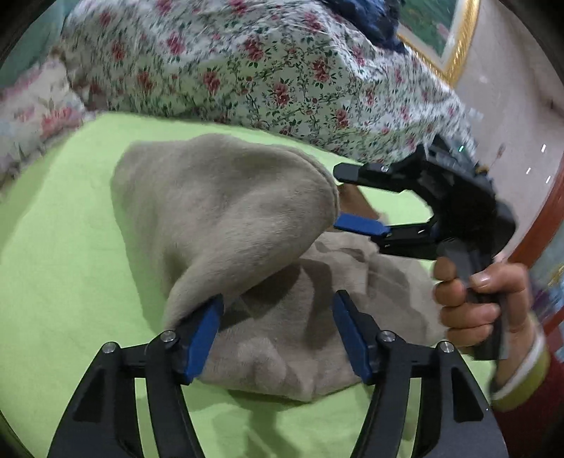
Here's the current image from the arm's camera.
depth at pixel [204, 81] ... 12.5 inches
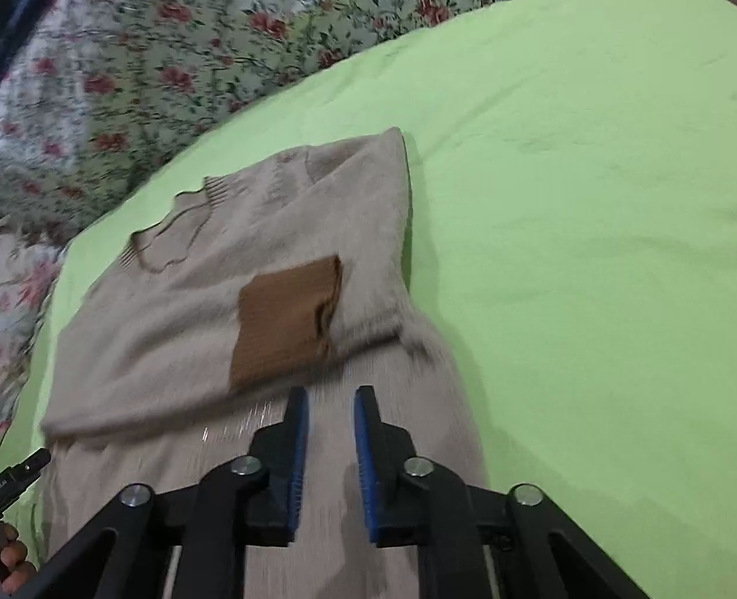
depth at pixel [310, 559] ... 5.6 inches
